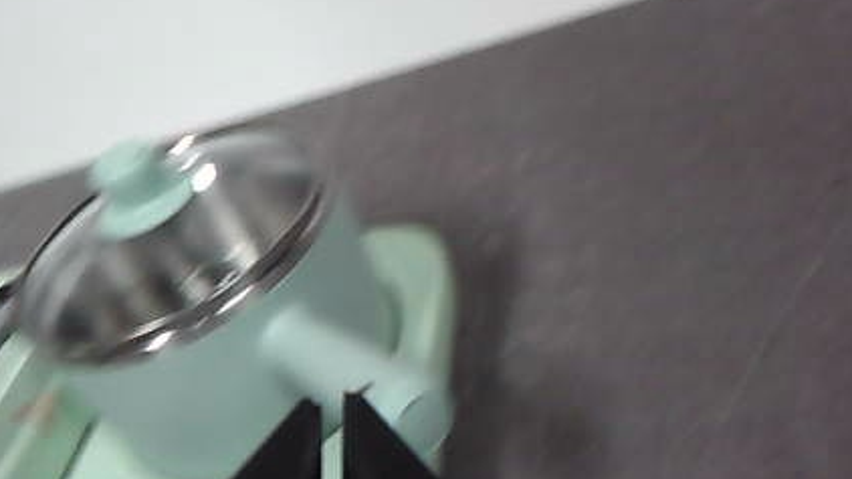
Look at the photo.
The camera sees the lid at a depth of 41 cm.
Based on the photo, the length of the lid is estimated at 14 cm.
